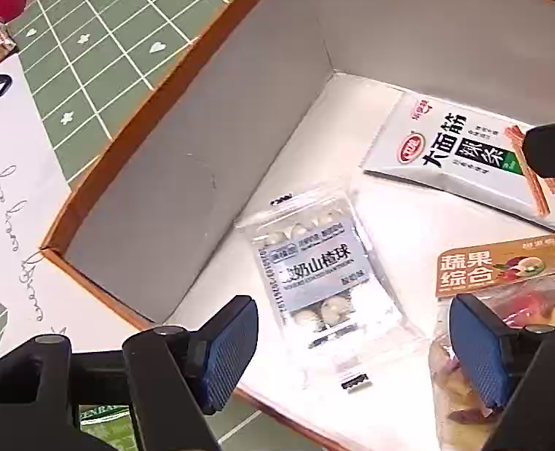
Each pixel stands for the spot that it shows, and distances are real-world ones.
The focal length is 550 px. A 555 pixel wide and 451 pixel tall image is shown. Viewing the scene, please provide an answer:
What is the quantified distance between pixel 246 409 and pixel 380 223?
0.13 m

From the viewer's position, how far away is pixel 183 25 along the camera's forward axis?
45.9cm

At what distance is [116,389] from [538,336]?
0.08 meters

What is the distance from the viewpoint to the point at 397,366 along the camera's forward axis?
0.27 metres

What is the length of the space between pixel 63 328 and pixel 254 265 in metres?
0.14

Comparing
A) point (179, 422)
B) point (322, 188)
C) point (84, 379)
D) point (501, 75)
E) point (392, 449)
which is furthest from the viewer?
point (322, 188)

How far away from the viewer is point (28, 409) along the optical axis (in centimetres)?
7.3

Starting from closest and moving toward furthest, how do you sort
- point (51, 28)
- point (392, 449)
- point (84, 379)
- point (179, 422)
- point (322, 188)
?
point (179, 422) → point (84, 379) → point (392, 449) → point (322, 188) → point (51, 28)

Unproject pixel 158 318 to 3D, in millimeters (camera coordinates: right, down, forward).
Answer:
(-70, 54, 309)

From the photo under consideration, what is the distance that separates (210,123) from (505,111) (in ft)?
0.58

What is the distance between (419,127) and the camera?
321 mm

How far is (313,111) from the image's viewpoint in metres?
0.36

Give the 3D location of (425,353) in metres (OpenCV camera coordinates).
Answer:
(0.074, 0.066, 0.266)

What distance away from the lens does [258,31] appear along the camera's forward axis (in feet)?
0.95

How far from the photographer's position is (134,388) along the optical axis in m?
0.09

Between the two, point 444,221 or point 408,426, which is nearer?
point 408,426

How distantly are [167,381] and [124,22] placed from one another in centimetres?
48.3

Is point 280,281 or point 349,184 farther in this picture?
point 349,184

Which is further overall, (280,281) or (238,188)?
(238,188)

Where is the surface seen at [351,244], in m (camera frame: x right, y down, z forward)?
(0.039, 0.010, 0.286)

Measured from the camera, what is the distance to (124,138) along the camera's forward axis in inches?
9.56

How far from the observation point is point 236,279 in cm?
31.9
